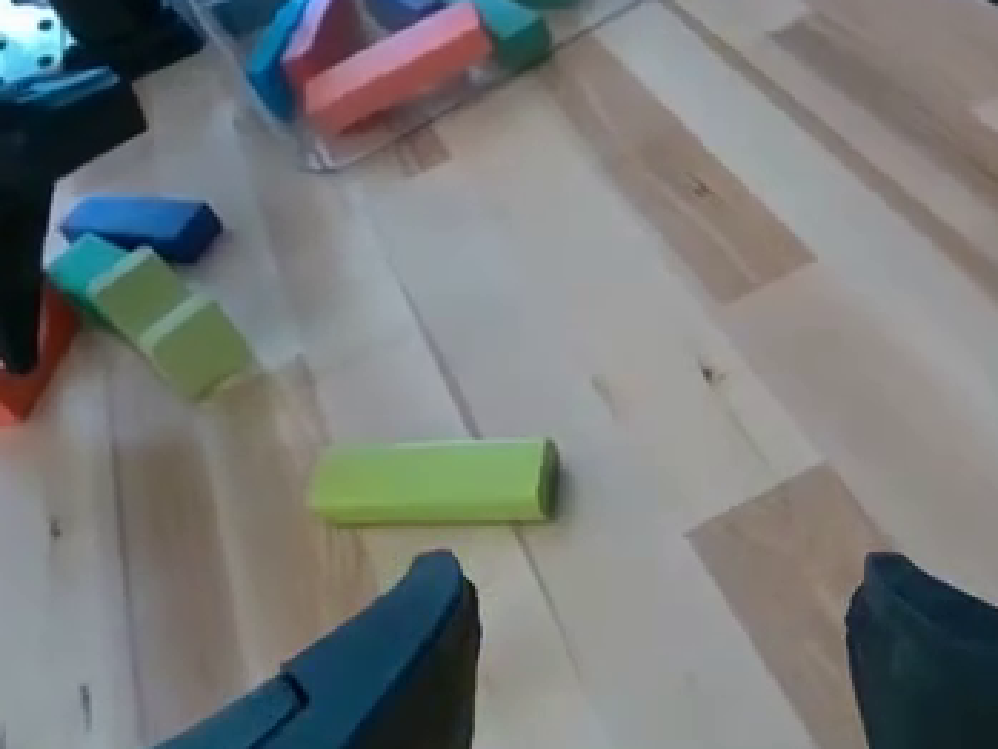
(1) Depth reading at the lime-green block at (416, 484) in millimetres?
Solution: 279 millimetres
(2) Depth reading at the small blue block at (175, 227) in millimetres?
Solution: 392 millimetres
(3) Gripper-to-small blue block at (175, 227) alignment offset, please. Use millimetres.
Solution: 181 millimetres to the left / 7 millimetres up
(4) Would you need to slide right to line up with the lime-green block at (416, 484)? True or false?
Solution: false
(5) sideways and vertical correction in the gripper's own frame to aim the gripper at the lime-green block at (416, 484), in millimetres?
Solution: 59 millimetres to the left / 52 millimetres down
